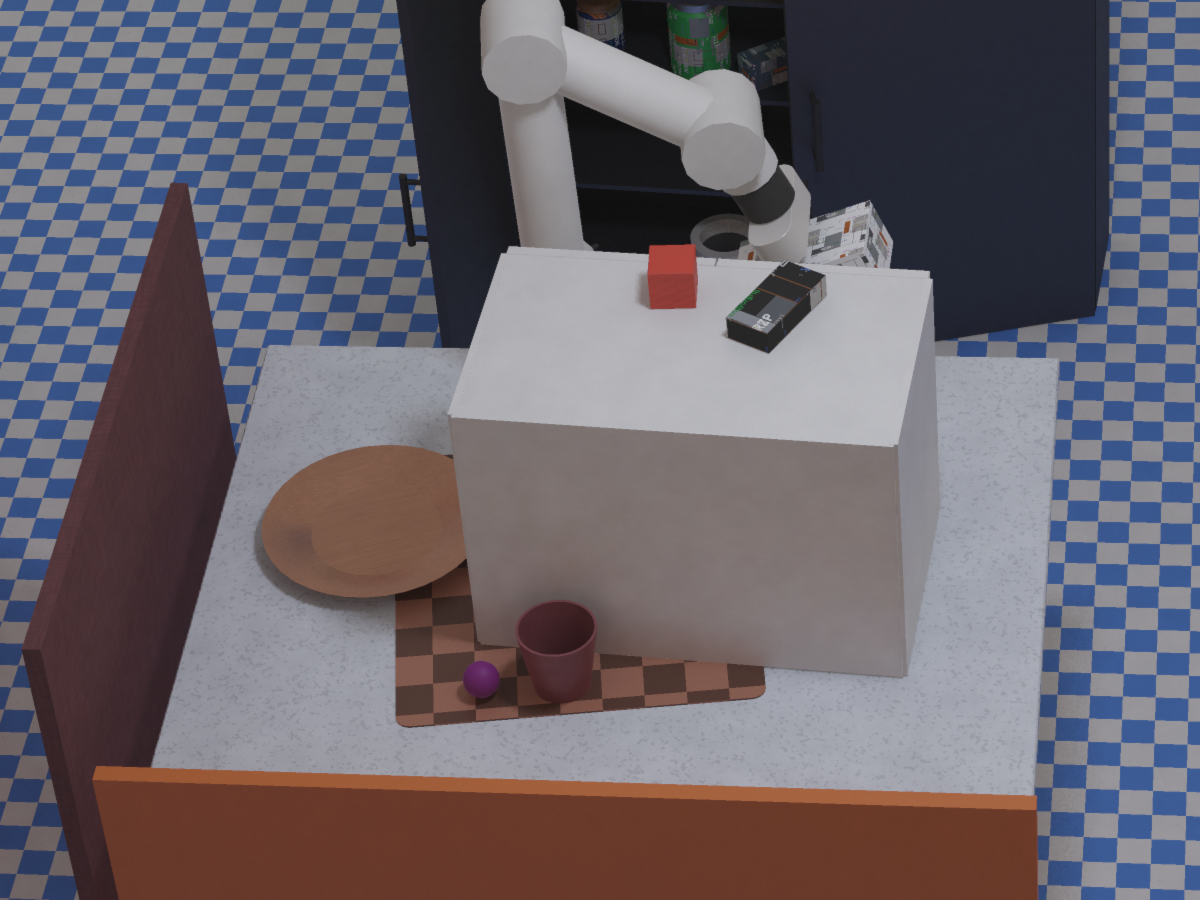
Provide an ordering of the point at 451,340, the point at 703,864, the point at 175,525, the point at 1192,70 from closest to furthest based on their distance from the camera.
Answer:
the point at 703,864 → the point at 175,525 → the point at 451,340 → the point at 1192,70

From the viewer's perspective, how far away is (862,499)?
4330 millimetres

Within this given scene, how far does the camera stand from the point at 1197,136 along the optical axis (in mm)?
6170

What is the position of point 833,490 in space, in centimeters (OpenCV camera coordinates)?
(24.1, 4.2, 432.9)

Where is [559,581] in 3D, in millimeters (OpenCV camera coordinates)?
(-43, 141, 4491)

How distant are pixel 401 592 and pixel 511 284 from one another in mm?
369

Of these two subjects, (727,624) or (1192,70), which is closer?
(727,624)

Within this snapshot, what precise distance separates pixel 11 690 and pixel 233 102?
128.8cm

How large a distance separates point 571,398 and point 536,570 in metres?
0.219

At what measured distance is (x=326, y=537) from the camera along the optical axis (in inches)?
185.90

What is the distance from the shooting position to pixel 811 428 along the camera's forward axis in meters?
4.306

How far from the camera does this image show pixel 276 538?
4708 mm

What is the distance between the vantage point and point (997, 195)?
5.708 metres

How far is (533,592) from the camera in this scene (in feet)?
14.793

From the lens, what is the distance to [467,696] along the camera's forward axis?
4516 millimetres

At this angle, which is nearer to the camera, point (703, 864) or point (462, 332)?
point (703, 864)

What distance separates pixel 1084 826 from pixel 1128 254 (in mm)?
1126
